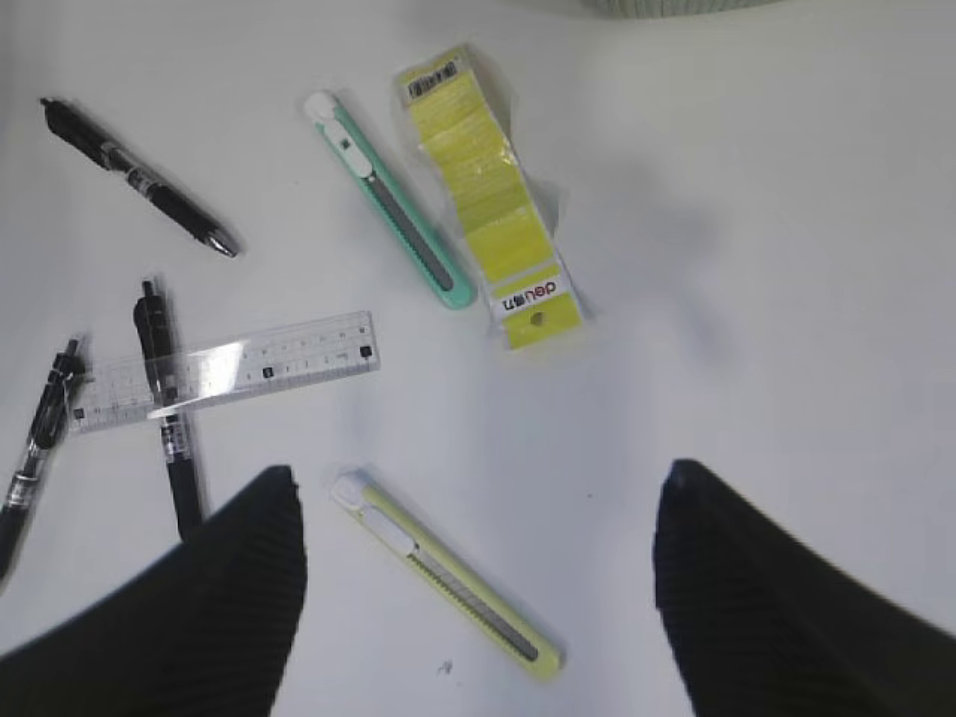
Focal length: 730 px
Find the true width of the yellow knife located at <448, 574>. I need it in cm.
Best guess: 1.7 cm.
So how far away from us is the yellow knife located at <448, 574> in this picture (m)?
0.332 m.
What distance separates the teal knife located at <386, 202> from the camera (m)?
The camera is 0.350 m from the teal knife located at <386, 202>.
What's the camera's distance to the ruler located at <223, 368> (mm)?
368 mm or so.
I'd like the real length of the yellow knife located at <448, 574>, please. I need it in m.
I make the yellow knife located at <448, 574> about 0.131 m.
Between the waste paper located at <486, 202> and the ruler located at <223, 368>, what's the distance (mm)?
Looks like 156 mm.
